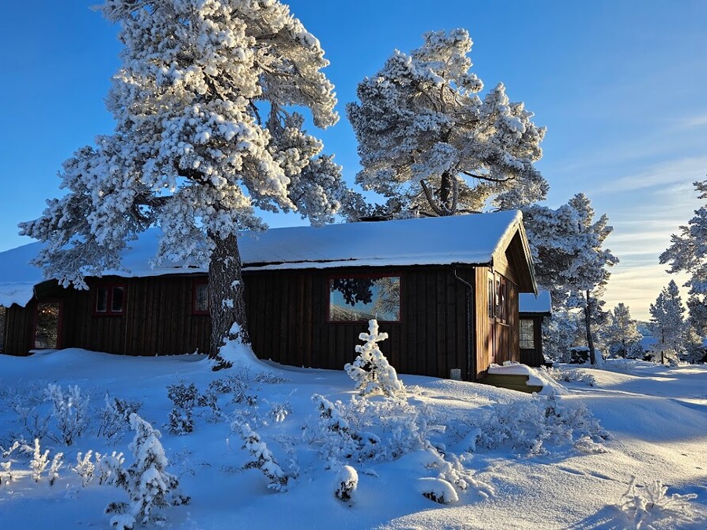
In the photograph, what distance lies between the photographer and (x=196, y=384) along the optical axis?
373 inches

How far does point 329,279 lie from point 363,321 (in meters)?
1.34

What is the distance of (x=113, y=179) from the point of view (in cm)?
1038

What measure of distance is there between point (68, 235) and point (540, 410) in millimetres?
10403

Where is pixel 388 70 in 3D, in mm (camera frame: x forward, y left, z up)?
(23245, -1464, 8385)

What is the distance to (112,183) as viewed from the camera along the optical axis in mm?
10425

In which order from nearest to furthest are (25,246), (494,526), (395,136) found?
(494,526) < (25,246) < (395,136)

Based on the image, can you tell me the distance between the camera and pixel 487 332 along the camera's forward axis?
43.8 ft

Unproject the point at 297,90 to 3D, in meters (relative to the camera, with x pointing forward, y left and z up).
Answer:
(13.75, 1.44, 4.48)

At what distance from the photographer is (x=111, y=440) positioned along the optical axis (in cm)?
547

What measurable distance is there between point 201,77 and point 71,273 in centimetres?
552

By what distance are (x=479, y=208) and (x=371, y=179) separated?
5.61 metres

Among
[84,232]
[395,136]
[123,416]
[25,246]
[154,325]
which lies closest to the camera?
[123,416]

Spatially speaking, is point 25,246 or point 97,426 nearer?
point 97,426

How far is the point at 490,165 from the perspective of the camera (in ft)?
76.5

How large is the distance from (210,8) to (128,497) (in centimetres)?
951

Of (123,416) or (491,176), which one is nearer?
(123,416)

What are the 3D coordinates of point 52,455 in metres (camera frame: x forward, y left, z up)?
(4.94, 2.85, -1.81)

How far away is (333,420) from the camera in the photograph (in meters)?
5.08

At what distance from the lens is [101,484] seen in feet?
13.5

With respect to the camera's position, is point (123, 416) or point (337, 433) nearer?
point (337, 433)

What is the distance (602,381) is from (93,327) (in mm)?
16499

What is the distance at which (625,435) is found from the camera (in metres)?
6.85
